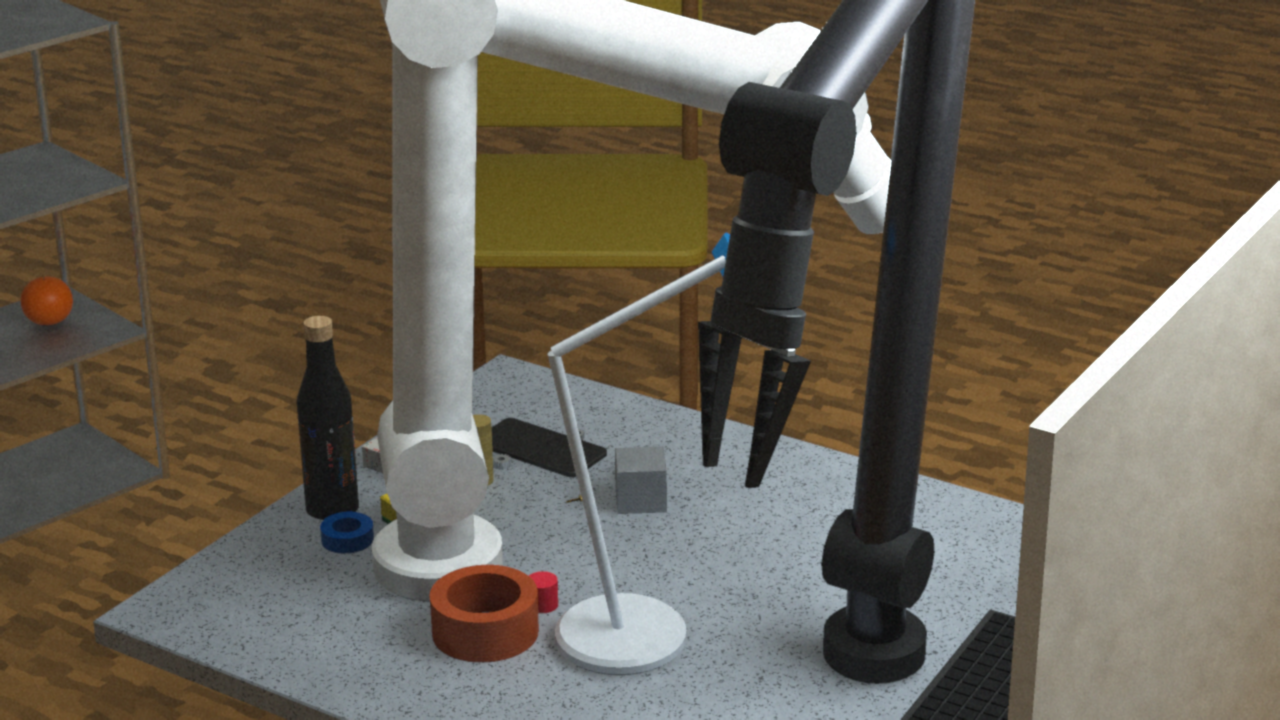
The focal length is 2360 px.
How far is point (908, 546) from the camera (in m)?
2.272
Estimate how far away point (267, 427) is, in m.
4.153
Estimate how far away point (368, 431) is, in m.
4.136
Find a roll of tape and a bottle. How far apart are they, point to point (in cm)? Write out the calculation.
Roll of tape: at (347, 532), depth ≈ 256.1 cm
Bottle: at (325, 428), depth ≈ 257.0 cm
Offset across the image ≈ 11.6 cm
Depth offset = 257.0 - 256.1 = 0.9 cm
Total distance = √(offset across the image² + depth offset²) = √(11.6² + 0.9²) = 11.6 cm
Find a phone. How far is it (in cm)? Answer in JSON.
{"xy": [541, 446], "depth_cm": 275.2}
